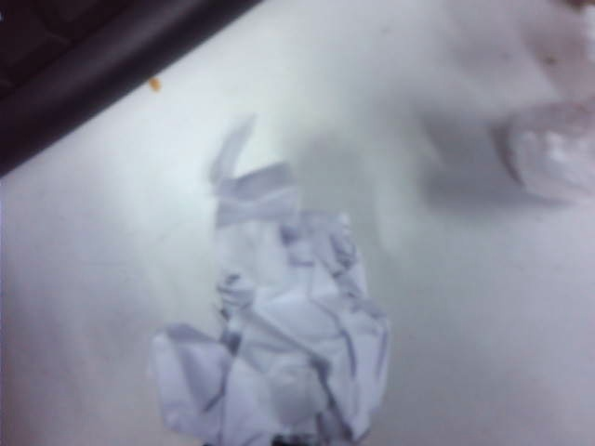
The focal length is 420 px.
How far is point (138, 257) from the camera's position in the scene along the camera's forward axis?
14.0cm

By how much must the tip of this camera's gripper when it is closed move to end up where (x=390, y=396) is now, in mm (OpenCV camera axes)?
(32, 9, 21)

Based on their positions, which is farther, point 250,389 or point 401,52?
point 401,52

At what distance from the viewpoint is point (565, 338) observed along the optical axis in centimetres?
10.5

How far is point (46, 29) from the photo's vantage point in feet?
0.434

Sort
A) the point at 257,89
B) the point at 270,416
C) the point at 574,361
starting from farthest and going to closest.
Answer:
1. the point at 257,89
2. the point at 574,361
3. the point at 270,416

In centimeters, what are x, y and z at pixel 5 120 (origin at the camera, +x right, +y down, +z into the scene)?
(-10.0, -3.5, 14.1)

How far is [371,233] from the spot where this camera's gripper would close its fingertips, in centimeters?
5.1

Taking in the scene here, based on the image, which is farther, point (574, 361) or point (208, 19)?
point (208, 19)

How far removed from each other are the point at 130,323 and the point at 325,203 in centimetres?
7.6

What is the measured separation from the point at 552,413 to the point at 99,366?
134mm

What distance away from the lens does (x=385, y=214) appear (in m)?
0.119

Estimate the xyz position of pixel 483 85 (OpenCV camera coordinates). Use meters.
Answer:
(0.048, -0.037, 0.114)

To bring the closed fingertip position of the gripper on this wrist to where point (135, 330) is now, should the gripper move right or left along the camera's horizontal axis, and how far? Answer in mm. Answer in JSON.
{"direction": "left", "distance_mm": 46}

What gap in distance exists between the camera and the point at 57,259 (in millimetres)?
148

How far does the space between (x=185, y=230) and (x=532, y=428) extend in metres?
0.111

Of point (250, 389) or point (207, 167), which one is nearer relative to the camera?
point (250, 389)

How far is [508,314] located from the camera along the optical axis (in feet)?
0.358

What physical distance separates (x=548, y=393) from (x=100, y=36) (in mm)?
162

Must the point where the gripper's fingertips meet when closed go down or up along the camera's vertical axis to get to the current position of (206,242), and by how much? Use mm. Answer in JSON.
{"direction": "up", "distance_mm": 32}

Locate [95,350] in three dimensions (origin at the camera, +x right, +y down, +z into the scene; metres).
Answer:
(-0.070, 0.042, 0.142)

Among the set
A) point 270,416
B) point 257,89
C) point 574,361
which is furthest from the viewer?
point 257,89

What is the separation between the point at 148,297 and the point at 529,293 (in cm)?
11.2

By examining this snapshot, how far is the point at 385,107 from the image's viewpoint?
121 millimetres

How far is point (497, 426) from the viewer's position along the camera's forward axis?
108 mm

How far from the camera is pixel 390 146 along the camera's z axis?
0.392 feet

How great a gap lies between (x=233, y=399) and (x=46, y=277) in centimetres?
10.0
